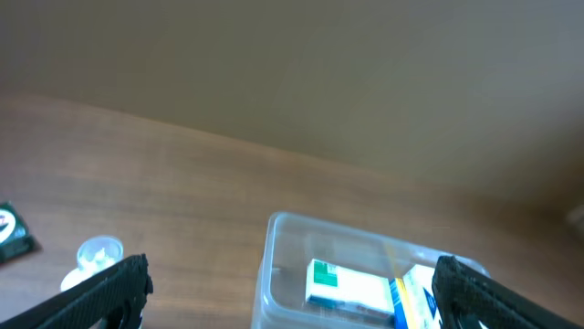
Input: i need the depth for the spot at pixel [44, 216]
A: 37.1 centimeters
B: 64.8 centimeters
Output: A
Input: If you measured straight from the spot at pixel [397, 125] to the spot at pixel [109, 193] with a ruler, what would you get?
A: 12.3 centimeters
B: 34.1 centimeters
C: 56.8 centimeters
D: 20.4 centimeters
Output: C
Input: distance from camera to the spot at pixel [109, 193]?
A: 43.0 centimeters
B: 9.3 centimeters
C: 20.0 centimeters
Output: A
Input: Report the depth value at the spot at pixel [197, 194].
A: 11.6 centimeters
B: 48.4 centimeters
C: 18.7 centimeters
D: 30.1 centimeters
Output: B
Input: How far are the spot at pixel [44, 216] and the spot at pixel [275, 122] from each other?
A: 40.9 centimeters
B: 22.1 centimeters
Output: A
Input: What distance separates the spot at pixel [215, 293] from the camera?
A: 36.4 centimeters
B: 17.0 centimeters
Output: A
